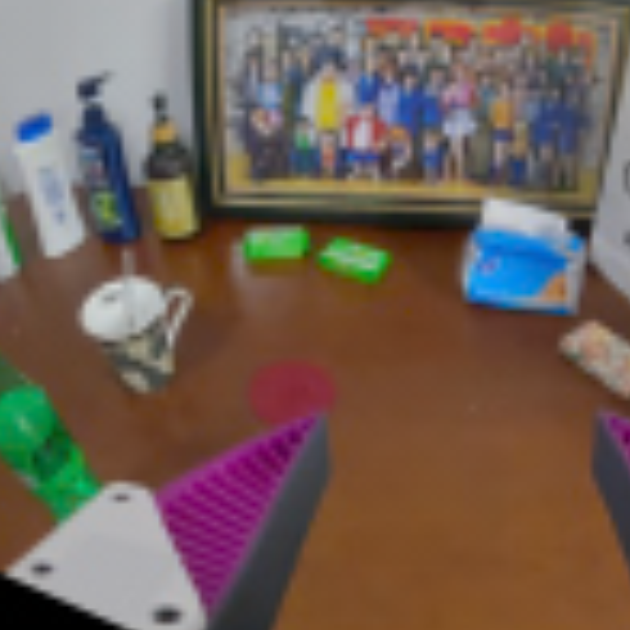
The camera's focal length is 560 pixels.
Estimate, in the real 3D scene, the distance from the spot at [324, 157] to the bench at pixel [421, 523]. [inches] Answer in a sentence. I get 20.1 in.
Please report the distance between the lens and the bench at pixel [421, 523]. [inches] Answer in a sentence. I'd say 18.0 in.
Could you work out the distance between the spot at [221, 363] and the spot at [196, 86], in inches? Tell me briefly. Just about 15.0 in.
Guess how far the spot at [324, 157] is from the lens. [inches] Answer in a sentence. It's 30.2 in away.
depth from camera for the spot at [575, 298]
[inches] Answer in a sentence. It's about 24.1 in away.
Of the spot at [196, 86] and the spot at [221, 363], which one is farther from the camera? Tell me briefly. the spot at [196, 86]
